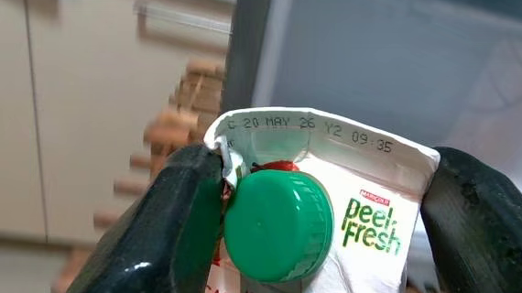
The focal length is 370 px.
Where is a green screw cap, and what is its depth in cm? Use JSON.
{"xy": [277, 225], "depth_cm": 8.3}
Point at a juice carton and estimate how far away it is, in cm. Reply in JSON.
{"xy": [321, 227], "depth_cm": 8.5}
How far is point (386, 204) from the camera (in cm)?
9.4
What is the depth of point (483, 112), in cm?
49.5
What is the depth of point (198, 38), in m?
0.66
